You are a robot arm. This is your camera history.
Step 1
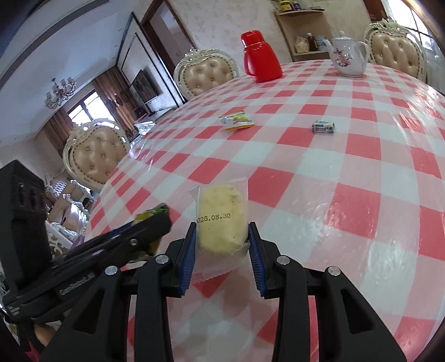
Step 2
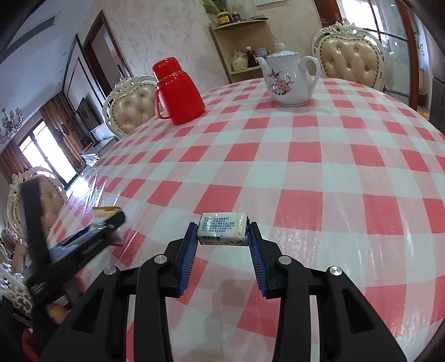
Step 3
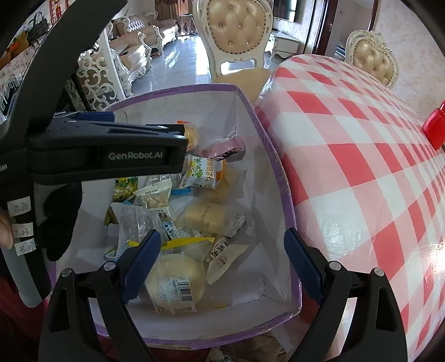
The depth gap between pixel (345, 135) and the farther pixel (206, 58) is 1.995 m.
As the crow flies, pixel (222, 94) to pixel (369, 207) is 0.266 m.
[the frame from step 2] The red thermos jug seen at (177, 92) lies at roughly 0.472 m from the camera.
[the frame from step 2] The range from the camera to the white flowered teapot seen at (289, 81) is 0.328 m.
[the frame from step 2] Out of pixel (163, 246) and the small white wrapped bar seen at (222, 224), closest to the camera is the small white wrapped bar seen at (222, 224).
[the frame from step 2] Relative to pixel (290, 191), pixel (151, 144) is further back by 0.305 m.
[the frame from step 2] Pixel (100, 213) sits 0.205 m from the camera.
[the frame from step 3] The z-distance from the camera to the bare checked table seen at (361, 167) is 0.154 m.
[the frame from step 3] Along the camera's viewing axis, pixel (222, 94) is 0.260 m out.
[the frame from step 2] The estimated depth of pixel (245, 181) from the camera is 0.246 m.
